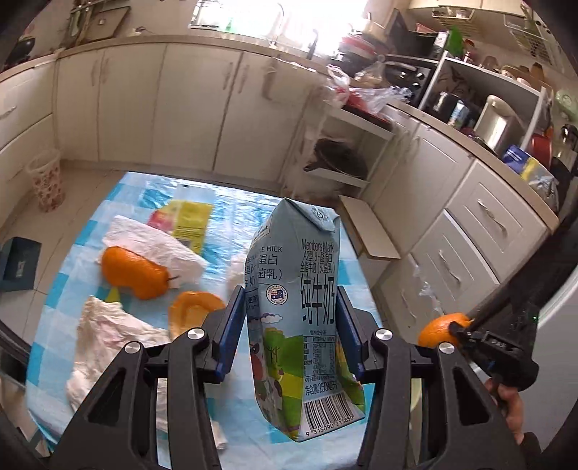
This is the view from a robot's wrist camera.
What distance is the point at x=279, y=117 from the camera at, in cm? 96.4
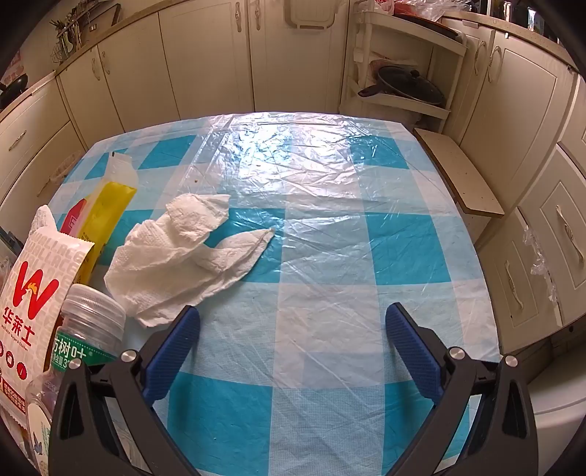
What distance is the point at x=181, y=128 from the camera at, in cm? 23.3
